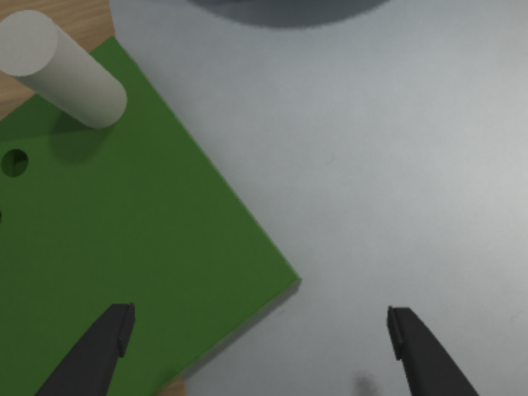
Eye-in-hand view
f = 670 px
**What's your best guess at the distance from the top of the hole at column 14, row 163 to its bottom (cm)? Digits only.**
1

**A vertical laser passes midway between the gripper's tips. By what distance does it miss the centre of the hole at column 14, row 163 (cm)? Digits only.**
13

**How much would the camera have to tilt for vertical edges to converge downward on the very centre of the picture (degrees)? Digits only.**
12

